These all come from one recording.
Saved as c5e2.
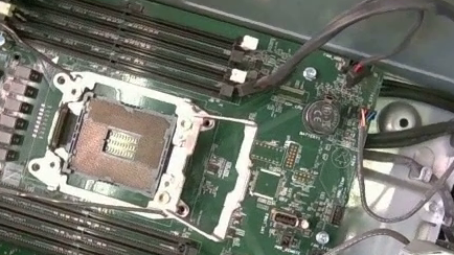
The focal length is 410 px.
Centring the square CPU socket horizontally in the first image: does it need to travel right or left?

Right

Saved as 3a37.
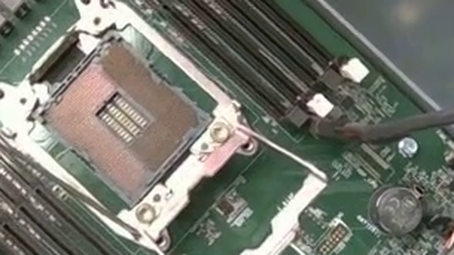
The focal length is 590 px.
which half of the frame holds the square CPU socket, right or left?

Left

